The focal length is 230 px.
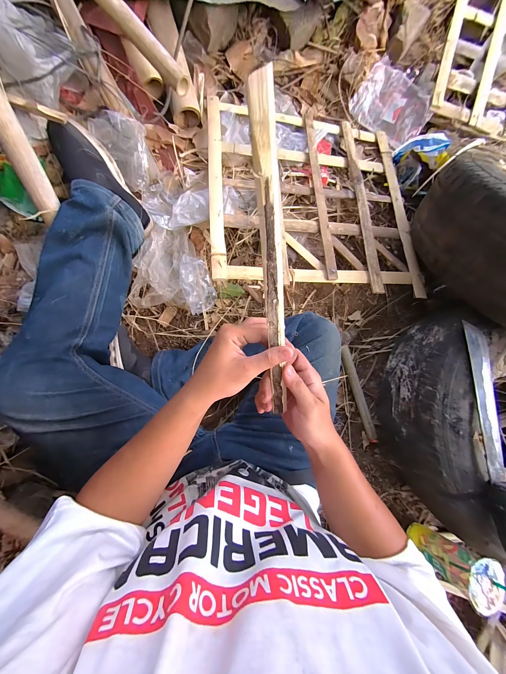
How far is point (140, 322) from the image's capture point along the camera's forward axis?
0.58 meters

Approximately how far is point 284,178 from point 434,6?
695mm

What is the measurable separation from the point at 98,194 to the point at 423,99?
0.92 meters

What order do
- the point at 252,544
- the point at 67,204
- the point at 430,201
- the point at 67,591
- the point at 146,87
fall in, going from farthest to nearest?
1. the point at 146,87
2. the point at 430,201
3. the point at 67,204
4. the point at 252,544
5. the point at 67,591

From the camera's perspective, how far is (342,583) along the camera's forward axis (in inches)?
8.61

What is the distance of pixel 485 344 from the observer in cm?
45.2

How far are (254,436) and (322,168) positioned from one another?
2.332 feet

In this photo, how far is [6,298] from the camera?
504mm

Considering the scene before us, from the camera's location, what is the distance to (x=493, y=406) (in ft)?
1.41

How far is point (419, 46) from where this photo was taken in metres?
0.70

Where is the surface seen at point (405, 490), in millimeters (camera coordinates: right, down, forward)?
(417, 421, 640)

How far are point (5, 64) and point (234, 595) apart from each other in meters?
0.91

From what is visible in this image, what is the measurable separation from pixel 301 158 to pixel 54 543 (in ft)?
2.81

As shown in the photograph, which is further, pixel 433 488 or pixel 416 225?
pixel 416 225

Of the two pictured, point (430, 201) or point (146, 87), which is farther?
point (146, 87)

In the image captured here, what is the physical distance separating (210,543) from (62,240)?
565mm

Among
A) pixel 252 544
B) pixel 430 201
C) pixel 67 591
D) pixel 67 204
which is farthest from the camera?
pixel 430 201

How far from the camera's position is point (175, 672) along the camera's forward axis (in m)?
0.15

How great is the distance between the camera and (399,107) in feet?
2.26

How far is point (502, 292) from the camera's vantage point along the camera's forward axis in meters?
0.42

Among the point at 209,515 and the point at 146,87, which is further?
the point at 146,87

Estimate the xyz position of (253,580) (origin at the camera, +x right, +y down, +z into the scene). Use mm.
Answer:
(0, 220, 212)

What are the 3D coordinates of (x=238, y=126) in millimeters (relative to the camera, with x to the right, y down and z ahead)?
(-40, -580, 645)
